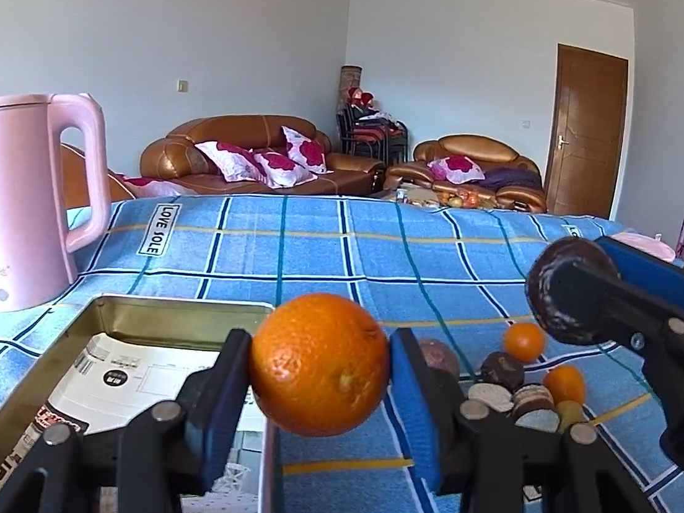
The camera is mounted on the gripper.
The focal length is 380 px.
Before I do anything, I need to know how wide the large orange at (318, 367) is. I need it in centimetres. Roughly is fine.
4 centimetres

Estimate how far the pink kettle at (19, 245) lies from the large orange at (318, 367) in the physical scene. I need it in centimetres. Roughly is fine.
35 centimetres

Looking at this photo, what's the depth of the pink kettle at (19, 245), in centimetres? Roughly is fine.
29 centimetres

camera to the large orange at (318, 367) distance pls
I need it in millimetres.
100 millimetres

